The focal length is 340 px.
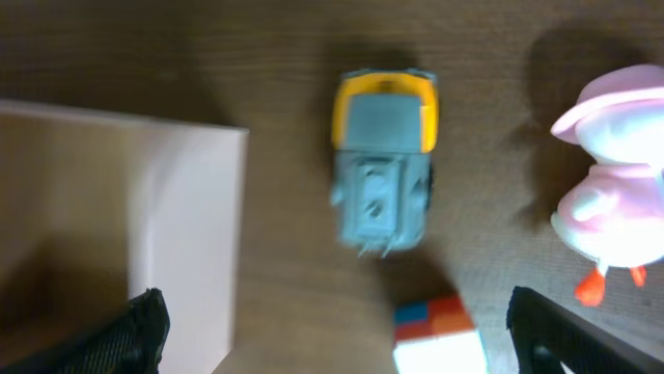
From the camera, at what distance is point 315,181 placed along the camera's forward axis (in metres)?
0.25

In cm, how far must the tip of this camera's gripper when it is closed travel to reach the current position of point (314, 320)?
18.4

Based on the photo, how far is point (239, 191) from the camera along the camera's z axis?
26.0 cm

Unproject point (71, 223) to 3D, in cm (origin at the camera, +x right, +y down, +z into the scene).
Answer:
(-23.3, 3.4, 30.1)

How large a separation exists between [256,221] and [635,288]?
10.32 inches

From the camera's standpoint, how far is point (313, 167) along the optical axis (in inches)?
9.87

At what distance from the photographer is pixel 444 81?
226 millimetres

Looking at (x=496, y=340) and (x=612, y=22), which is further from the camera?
(x=496, y=340)

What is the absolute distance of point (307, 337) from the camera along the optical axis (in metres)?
0.27

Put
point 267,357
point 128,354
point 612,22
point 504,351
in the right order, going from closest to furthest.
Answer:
point 128,354 < point 612,22 < point 504,351 < point 267,357

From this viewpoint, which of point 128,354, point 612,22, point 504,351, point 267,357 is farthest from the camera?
point 267,357

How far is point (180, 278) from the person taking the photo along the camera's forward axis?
19.7 centimetres

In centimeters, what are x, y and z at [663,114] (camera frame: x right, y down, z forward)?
(15.8, -3.4, 15.8)

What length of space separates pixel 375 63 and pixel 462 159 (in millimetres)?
89

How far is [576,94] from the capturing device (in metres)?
0.21

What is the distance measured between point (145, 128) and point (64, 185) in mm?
205

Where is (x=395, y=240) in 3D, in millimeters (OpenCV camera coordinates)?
(35, 28, 175)

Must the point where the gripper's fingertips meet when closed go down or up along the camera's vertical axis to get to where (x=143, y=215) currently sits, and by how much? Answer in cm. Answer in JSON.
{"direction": "up", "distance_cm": 2.0}

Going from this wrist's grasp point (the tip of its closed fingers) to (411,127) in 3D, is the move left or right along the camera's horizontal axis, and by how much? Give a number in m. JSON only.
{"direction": "right", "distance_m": 0.042}

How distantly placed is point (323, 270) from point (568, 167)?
181 millimetres

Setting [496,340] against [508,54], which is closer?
[508,54]

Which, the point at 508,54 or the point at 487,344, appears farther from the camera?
the point at 487,344

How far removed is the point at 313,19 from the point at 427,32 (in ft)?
0.26

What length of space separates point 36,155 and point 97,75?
9.6 centimetres

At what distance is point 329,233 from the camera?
254 millimetres

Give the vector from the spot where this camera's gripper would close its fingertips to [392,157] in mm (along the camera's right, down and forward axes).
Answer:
(33, -49, 77)

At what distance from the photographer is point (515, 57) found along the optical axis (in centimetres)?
21.5
